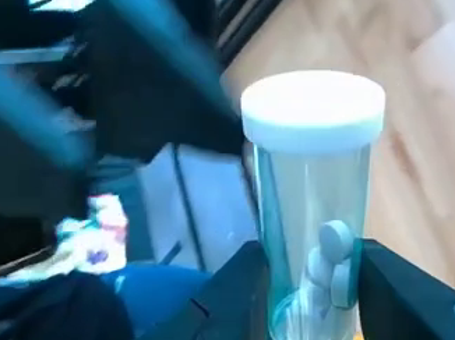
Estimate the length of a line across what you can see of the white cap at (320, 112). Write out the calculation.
True size ≈ 2.4 cm
Edge pixels: (242, 112), (384, 112)
Apparent size = 384 − 242 = 142 px
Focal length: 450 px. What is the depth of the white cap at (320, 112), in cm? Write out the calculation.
Depth = focal length × true size ÷ apparent size = 450 × 2.4 ÷ 142 = 7.6 cm
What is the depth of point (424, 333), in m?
0.07
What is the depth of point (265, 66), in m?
0.59
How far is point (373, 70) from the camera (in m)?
0.46
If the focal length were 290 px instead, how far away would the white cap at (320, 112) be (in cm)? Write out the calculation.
Depth = focal length × true size ÷ apparent size = 290 × 2.4 ÷ 142 = 4.9 cm
